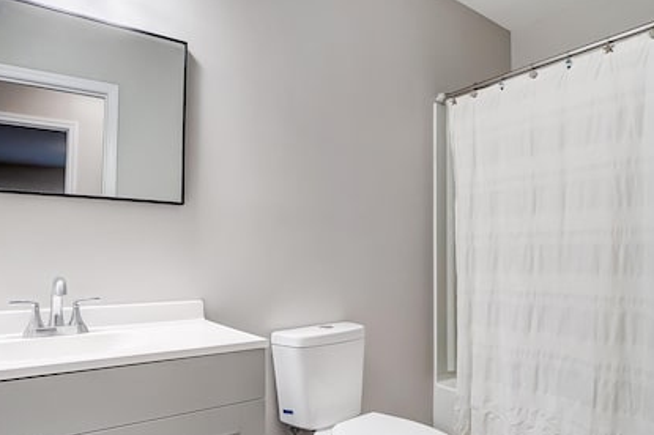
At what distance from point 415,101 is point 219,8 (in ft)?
3.46

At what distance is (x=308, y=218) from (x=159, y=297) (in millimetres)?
686

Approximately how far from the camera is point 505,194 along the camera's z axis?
6.88 ft

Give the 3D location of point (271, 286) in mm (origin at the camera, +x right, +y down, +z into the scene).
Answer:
(-222, 277, 1785)

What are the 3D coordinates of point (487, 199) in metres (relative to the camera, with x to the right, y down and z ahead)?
(0.74, -0.08, 2.17)

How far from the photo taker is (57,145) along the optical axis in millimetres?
1383

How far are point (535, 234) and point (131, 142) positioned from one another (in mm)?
1631

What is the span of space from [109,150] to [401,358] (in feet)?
5.18

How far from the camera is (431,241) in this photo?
2.37m

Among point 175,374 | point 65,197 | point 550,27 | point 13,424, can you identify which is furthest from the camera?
point 550,27

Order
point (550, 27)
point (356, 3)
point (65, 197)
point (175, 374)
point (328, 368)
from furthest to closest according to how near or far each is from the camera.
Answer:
point (550, 27) → point (356, 3) → point (328, 368) → point (65, 197) → point (175, 374)

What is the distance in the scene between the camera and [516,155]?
2071 millimetres

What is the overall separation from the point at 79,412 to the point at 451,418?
1.81 meters

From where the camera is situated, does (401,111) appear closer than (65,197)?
No

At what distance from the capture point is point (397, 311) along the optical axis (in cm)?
220

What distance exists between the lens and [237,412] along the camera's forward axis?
3.85 ft

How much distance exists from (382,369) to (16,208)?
63.3 inches

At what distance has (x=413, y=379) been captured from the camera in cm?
224

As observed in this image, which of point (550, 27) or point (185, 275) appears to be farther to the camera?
point (550, 27)

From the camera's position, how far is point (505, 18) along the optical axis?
108 inches

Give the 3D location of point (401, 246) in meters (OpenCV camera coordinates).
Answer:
(0.36, 0.15, 2.24)

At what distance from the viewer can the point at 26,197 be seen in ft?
4.32

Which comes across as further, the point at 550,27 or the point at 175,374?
the point at 550,27
